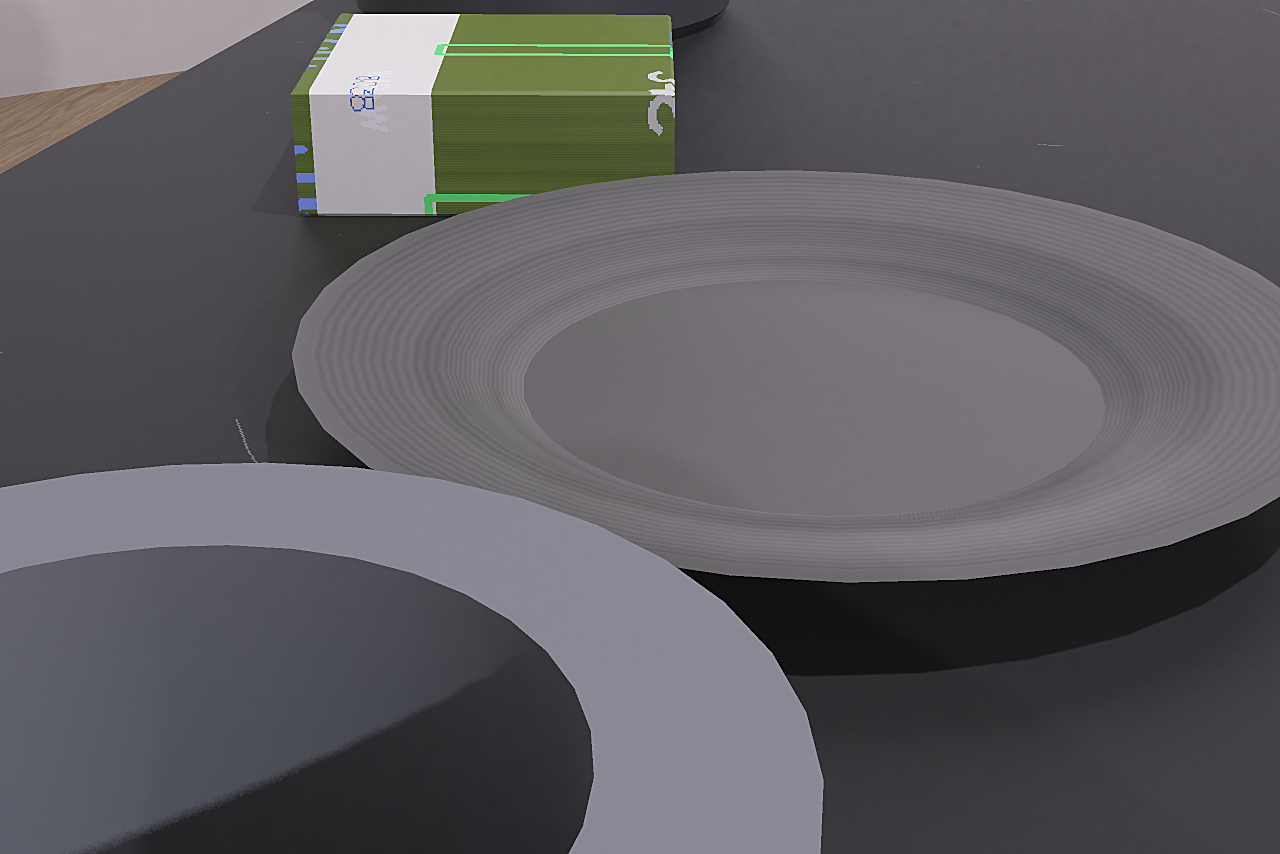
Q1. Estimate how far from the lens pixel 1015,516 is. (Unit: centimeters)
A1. 27.7

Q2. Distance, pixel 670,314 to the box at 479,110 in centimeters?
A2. 8.1

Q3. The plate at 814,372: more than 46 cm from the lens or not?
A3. no

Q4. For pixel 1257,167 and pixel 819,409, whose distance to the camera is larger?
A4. pixel 1257,167

